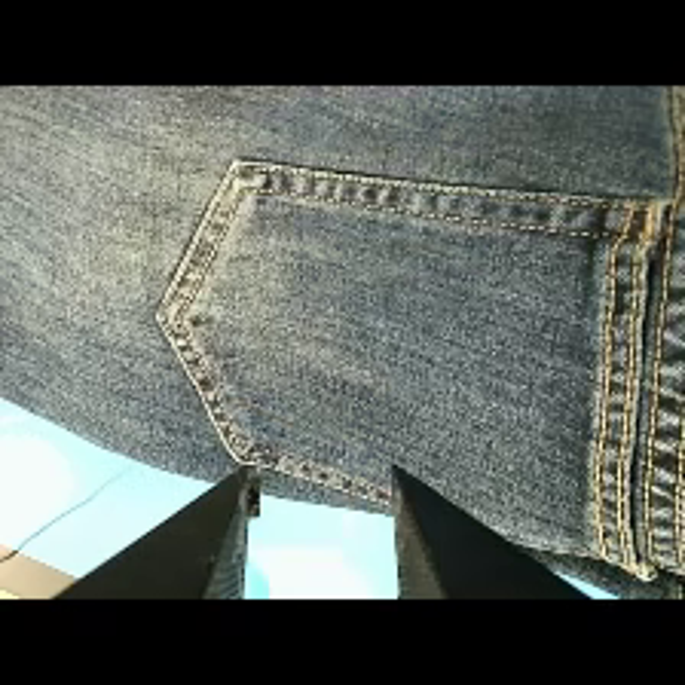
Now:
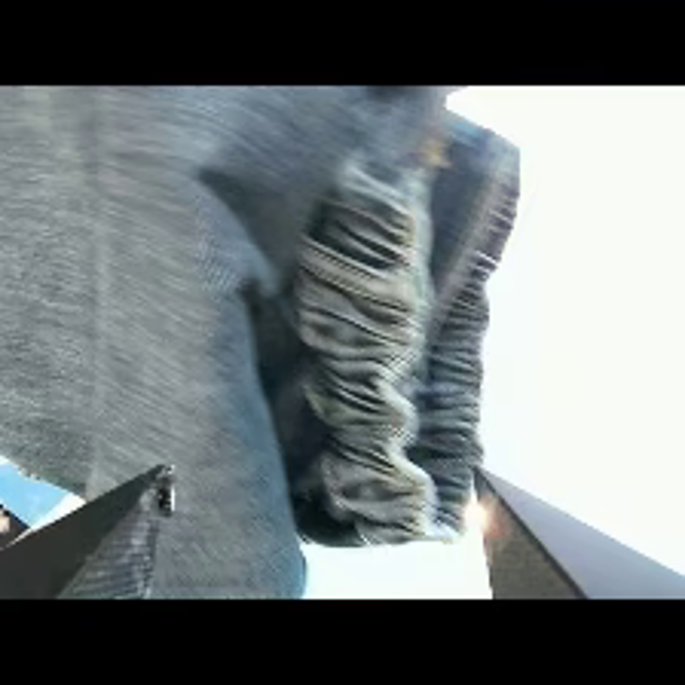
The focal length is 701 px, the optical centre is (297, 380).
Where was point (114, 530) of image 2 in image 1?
on the gripper
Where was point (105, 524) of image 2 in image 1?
on the gripper
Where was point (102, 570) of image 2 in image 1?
on the gripper
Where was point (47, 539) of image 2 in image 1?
on the gripper
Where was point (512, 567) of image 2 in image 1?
on the gripper
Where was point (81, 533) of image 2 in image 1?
on the gripper
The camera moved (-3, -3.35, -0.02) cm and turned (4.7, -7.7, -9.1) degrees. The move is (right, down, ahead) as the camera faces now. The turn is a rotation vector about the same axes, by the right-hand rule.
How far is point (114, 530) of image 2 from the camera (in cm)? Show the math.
Same point in image 1: it moves with the camera, so can't triangulate
Depth: about 15.4 cm
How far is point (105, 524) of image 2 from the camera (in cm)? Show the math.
Same point in image 1: it moves with the camera, so can't triangulate
Depth: about 15.5 cm
